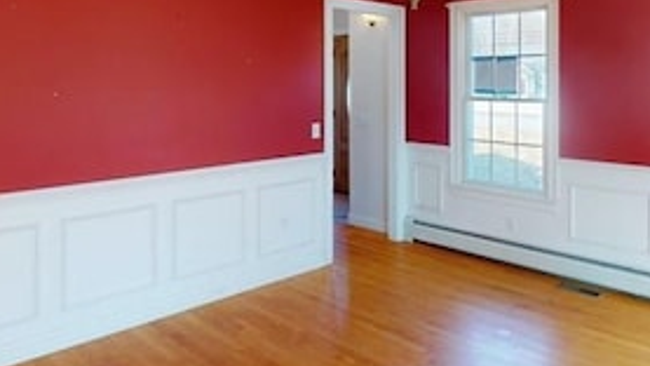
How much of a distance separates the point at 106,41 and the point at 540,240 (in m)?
3.31

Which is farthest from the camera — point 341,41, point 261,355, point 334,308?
point 341,41

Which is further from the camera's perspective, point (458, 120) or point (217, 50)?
point (458, 120)

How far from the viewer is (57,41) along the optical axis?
138 inches

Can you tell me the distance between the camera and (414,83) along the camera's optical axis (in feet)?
17.6

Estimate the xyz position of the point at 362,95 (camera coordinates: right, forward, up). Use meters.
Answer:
(0.44, 6.18, 0.94)

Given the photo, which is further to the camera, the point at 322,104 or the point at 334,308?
the point at 322,104

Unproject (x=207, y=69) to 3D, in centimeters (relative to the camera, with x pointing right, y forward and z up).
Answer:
(-74, 411, 78)

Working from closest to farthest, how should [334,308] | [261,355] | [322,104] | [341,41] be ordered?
[261,355], [334,308], [322,104], [341,41]

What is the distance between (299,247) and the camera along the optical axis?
473 centimetres

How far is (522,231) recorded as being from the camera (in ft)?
15.0

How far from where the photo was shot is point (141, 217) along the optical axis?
13.0 ft

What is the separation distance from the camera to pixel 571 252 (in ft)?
13.9

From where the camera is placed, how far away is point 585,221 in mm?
4128

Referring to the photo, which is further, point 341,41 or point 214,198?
point 341,41

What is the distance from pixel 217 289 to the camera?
4293mm

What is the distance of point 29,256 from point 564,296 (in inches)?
128

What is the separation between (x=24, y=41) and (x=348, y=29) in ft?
12.6

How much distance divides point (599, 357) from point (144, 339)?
2.58m

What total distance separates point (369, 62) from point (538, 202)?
2.41 meters

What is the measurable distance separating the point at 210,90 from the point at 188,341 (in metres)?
1.61

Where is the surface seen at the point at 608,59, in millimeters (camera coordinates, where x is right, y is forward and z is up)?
(2033, 3851, 877)

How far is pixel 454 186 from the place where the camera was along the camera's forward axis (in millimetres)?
5077
